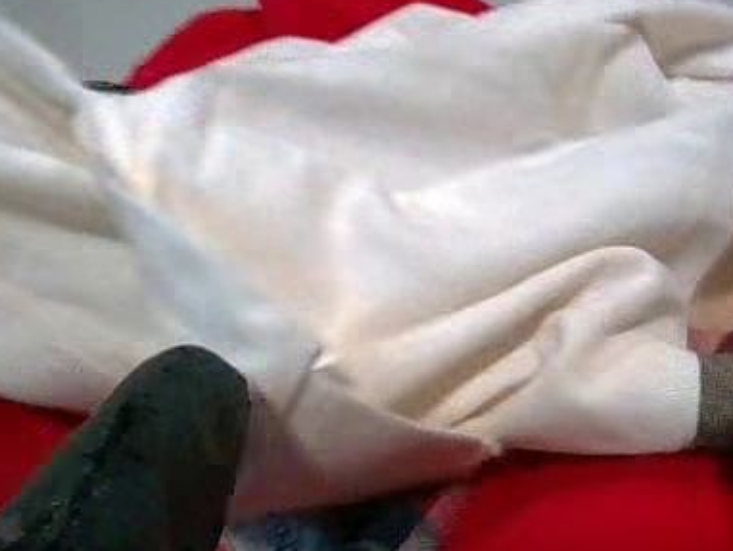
| the surface at column 369, row 469 camera depth | 0.13 m. |
| the surface at column 515, row 81 camera depth | 0.22 m. |
| z offset the surface at column 373, row 173 from the surface at column 659, row 505 | 0.05 m. |
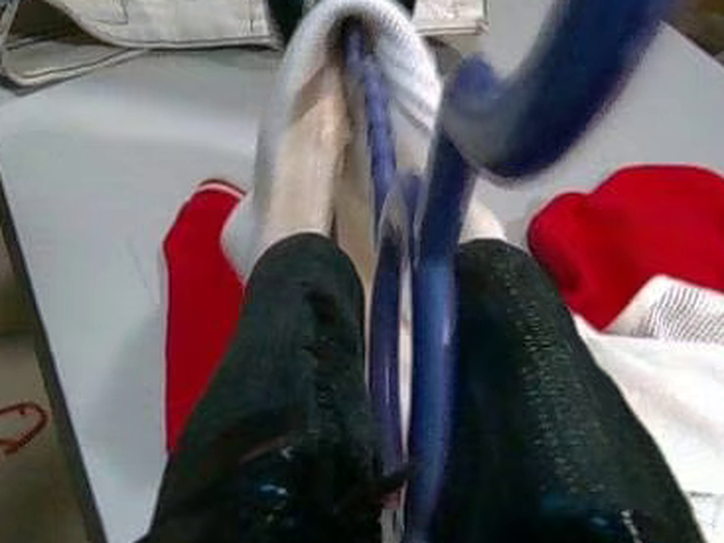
| the surface at column 133, row 482 camera depth | 0.25 m. |
| the surface at column 129, row 350 camera depth | 0.28 m. |
